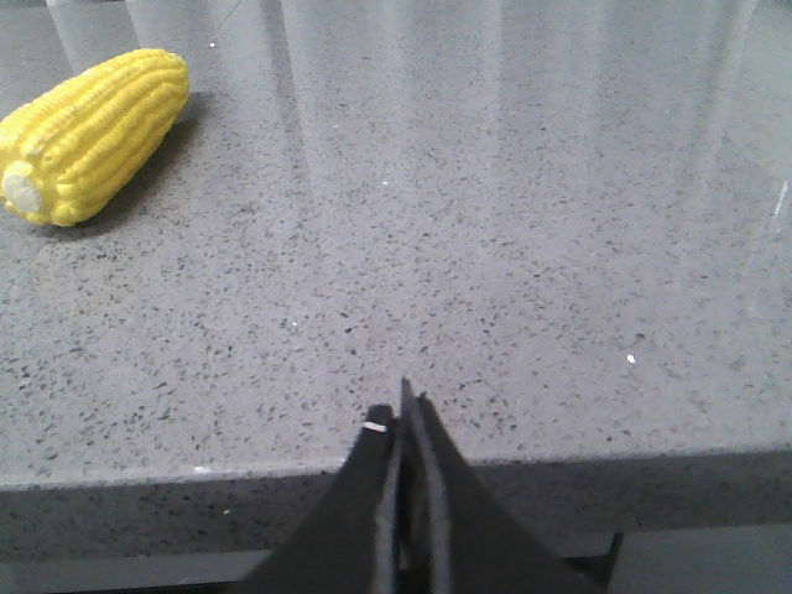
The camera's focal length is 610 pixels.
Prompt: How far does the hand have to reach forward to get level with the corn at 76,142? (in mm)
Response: 162

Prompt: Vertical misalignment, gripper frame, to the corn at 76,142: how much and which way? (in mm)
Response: up by 35

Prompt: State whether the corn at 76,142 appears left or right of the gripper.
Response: left

